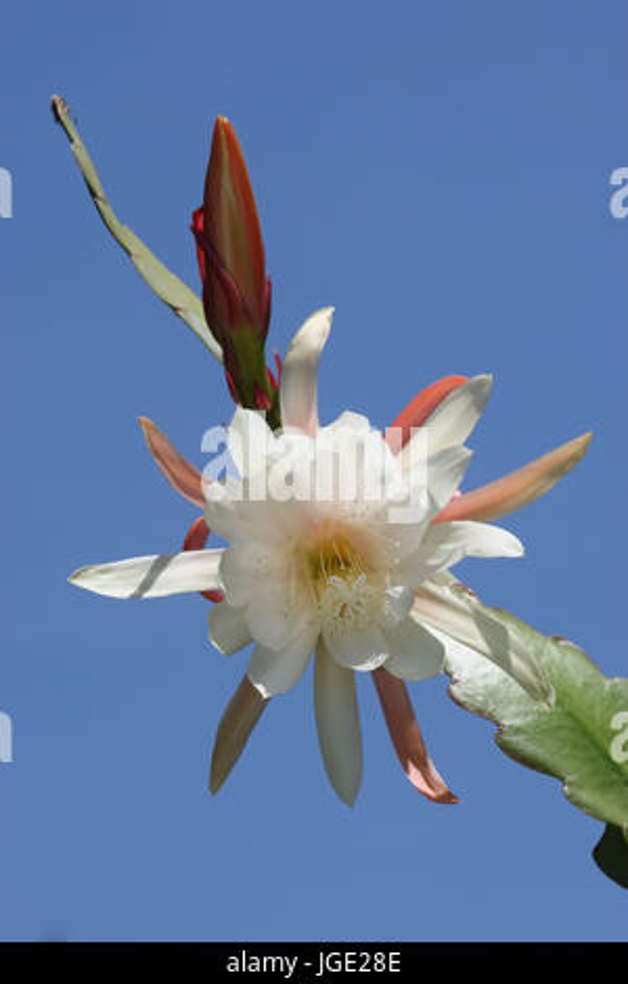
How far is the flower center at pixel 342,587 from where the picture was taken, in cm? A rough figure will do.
51
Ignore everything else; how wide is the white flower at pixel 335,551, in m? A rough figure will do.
0.12
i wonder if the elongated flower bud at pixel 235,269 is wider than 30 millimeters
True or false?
false
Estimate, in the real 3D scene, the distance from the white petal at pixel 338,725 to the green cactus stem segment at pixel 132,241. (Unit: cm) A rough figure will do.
19
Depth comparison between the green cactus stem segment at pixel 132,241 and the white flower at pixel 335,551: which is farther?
green cactus stem segment
